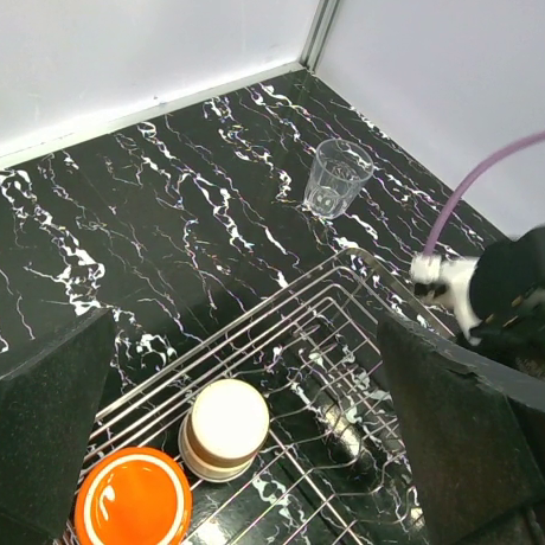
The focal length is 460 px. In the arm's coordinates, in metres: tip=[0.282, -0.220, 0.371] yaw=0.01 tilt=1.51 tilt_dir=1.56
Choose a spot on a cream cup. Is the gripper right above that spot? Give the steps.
Cream cup: pixel (225, 429)
Going straight down, the gripper lands at: (179, 483)
Gap right in the picture ~ 0.033 m
Gap up in the picture ~ 0.043 m
Picture right, in the arm's axes = (cos(yaw), sin(yaw)) = (cos(0.01), sin(0.01)) = (1.000, 0.010)
Picture up, in the arm's axes = (-sin(yaw), cos(yaw)) = (-0.010, 1.000)
Move = gap right * picture right + gap up * picture up = 0.033 * (1.000, 0.010) + 0.043 * (-0.010, 1.000) = (0.033, 0.043) m
New position = tip + move = (0.282, -0.220) + (0.033, 0.043) = (0.315, -0.177) m
Distance to move = sqrt(0.033**2 + 0.043**2) = 0.054 m
Lined up (within 0.02 m)? 0.054 >= 0.02, so no
